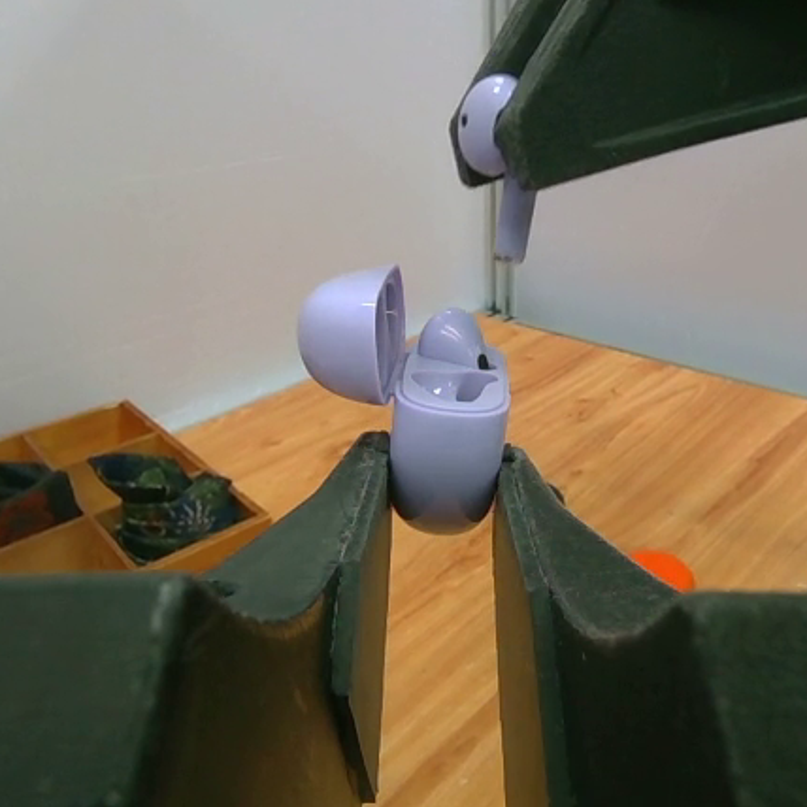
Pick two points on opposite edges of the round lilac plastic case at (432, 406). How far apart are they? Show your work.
True size ≈ 4.7 cm
Opposite edges: (349, 274), (491, 500)
Size in the image = √((491 - 349)² + (500 - 274)²) = 267 px
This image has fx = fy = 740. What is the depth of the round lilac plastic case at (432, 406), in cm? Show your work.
Distance = focal length · true size / size in the image = 740 · 4.7 / 267 = 13.0 cm
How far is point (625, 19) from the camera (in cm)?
11.2
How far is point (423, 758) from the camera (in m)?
0.370
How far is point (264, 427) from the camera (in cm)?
71.8
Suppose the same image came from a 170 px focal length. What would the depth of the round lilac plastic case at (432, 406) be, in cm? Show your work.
Distance = focal length · true size / size in the image = 170 · 4.7 / 267 = 3.0 cm
